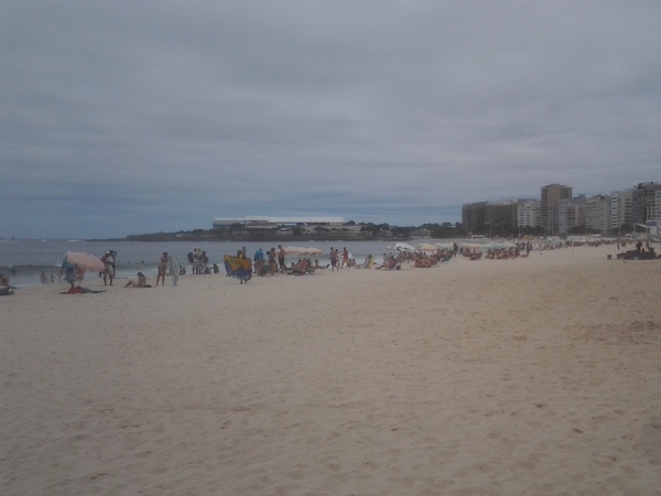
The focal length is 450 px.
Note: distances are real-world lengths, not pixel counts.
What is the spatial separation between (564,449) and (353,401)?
1945 millimetres

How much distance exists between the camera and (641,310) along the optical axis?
872cm

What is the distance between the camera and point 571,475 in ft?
10.1

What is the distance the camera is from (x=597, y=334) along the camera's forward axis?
23.1 feet

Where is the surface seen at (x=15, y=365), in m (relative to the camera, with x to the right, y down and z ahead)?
(-4.27, 1.59, 6.17)

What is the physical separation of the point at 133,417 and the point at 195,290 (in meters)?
11.5

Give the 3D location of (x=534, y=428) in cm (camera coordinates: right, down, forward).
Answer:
(172, 152, 383)

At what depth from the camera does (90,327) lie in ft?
29.1

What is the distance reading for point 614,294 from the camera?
1070 centimetres

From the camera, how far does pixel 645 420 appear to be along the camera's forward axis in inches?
152

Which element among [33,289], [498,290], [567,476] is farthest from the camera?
[33,289]

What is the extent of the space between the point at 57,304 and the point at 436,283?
1161 cm

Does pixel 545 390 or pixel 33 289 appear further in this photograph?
pixel 33 289

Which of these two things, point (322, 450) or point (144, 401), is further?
point (144, 401)

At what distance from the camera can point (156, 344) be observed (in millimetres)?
7406

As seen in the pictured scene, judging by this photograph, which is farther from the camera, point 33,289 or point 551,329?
point 33,289

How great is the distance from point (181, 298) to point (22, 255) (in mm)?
57251

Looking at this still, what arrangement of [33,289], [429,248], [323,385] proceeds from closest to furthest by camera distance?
[323,385] → [33,289] → [429,248]

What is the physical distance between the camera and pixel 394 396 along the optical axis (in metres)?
4.75

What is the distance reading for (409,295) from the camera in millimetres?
12727

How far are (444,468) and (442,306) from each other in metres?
7.39

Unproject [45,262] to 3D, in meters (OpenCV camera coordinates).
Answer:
(-27.57, 1.44, 43.94)

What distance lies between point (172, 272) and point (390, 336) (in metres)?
12.3
